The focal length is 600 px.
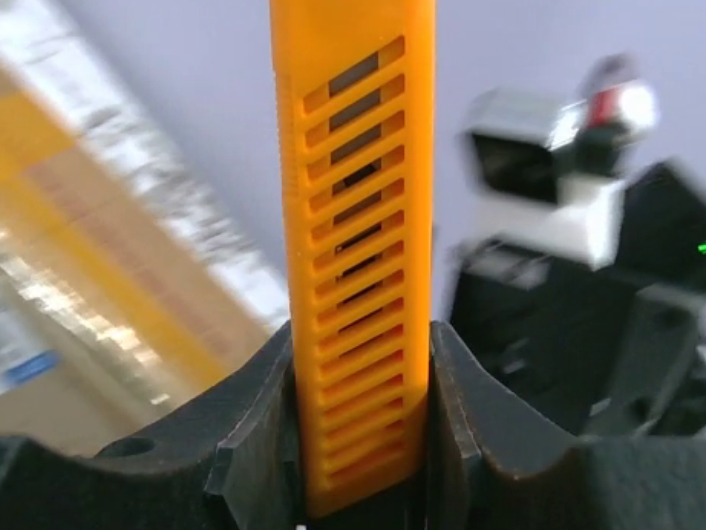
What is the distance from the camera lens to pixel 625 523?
30 millimetres

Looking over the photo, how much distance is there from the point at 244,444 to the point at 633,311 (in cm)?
17.7

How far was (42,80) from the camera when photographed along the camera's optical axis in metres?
0.652

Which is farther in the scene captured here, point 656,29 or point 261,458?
point 656,29

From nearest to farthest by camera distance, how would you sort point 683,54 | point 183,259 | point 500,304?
point 500,304 → point 183,259 → point 683,54

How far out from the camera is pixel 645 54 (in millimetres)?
618

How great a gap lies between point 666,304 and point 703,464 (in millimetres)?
197

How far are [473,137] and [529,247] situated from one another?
2.07 inches

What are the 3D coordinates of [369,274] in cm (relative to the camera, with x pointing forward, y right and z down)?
(9.2, 0.3, 0.2)

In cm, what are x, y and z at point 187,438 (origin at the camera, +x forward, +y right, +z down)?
(7.7, -2.1, 2.2)

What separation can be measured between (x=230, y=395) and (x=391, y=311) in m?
0.028

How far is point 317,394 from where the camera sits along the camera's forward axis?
0.101 m

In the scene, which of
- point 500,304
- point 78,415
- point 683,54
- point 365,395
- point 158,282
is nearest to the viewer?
point 365,395

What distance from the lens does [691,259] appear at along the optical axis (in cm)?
26.7

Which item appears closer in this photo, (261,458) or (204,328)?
(261,458)

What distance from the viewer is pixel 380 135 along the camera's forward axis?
0.086m

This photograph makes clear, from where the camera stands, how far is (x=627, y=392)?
0.211 meters

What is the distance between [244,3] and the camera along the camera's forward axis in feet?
2.344

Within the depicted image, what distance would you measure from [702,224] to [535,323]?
100 mm

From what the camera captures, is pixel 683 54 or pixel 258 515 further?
pixel 683 54

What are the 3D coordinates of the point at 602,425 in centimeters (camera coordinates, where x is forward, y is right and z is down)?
(21.4, 9.2, 5.9)

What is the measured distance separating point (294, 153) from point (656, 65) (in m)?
0.659

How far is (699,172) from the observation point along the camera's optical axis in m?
0.638
